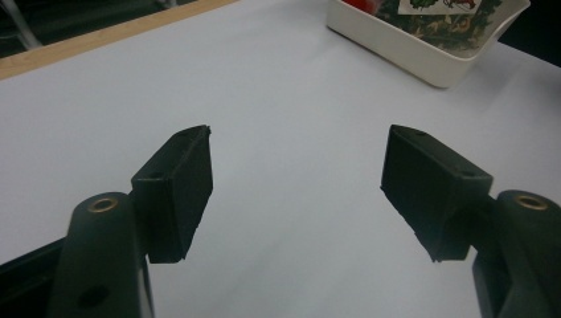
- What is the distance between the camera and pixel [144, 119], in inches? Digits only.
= 11.4
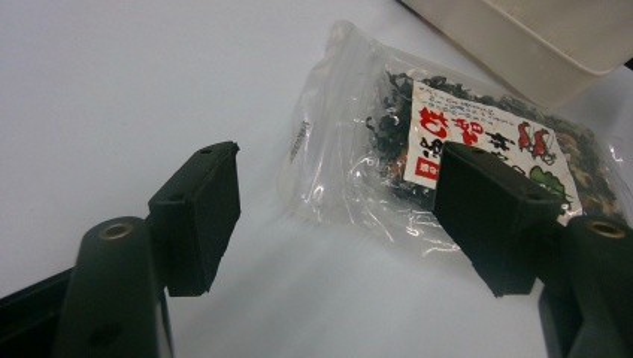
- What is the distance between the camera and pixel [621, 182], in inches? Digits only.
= 10.3
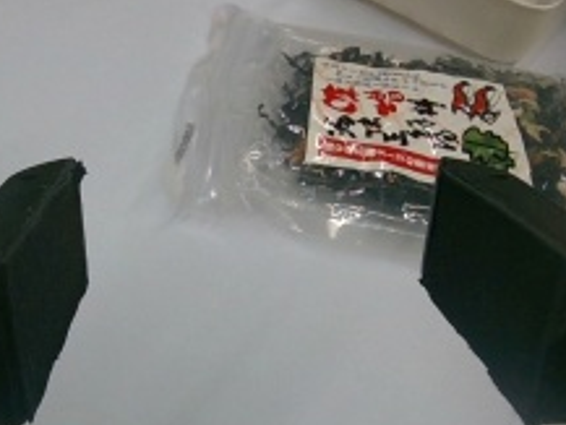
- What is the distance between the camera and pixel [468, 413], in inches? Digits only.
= 9.9
